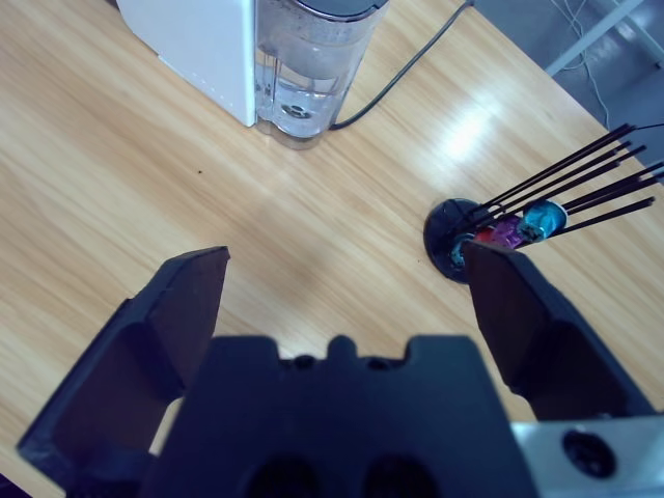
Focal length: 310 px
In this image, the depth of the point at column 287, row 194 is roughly 34cm.
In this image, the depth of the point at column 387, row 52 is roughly 42cm.
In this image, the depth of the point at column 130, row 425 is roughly 7cm.
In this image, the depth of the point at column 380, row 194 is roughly 37cm.
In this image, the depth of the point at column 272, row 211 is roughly 33cm.
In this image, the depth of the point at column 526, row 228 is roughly 26cm.
